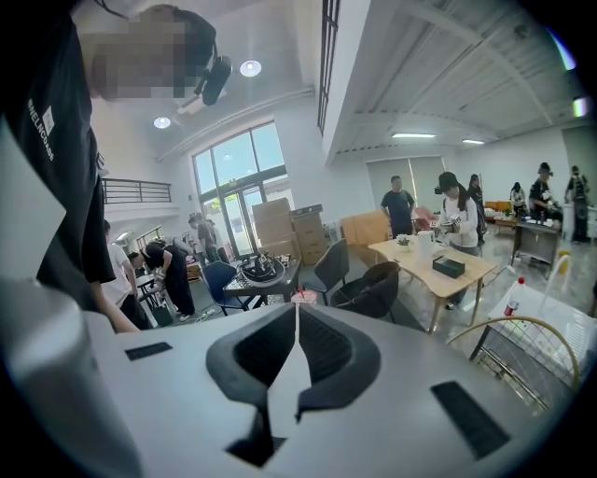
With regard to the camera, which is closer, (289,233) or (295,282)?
(295,282)

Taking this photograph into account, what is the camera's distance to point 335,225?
12.005ft

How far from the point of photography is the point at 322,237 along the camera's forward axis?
9.283ft

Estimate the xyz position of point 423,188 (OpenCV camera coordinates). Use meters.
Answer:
(4.046, -1.540, 3.641)

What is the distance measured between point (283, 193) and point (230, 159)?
2.274 m

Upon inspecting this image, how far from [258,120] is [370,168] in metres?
3.825

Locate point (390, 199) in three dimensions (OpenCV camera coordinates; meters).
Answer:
(1.762, -0.695, 2.437)

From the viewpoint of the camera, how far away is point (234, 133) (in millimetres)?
3938

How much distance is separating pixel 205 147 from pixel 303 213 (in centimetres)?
467.4

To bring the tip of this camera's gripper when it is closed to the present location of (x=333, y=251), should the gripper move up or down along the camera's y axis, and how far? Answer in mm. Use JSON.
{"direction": "down", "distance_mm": 80}

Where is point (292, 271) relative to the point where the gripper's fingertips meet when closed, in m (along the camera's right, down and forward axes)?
(-0.058, 0.252, 1.047)

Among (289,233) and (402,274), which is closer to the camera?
(402,274)

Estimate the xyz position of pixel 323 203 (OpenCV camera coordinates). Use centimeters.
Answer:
(66.5, -92.1, 398.5)

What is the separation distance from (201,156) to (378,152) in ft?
20.156

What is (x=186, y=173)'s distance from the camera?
4.153 meters

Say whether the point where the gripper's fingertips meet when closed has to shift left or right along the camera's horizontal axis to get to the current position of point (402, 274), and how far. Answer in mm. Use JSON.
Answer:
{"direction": "right", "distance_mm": 1781}

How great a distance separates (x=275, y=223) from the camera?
2.872 meters

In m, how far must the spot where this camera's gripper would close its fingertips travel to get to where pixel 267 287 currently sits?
0.928

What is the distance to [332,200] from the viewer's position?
3.953 m

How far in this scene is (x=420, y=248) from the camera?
1.132 metres

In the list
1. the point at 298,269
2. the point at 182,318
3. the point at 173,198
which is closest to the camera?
the point at 298,269

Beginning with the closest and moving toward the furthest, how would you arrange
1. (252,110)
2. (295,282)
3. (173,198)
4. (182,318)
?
(295,282), (182,318), (252,110), (173,198)

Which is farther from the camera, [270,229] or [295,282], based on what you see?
[270,229]

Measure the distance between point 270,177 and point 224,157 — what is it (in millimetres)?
1937

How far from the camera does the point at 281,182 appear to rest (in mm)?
4247

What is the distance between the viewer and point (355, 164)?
3734 millimetres

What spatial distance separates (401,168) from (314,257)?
3.964 metres
